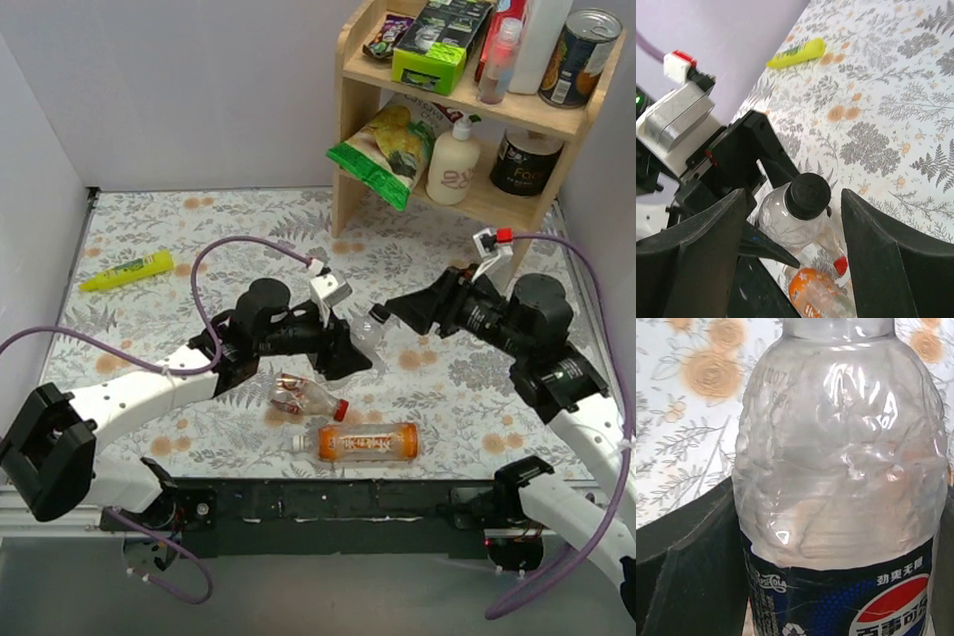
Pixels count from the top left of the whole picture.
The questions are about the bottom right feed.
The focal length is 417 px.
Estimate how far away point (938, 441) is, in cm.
9.6
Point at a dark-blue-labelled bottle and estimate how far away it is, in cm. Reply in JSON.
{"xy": [838, 444], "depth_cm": 8.4}
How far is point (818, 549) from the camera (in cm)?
8.8
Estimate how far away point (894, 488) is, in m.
0.087
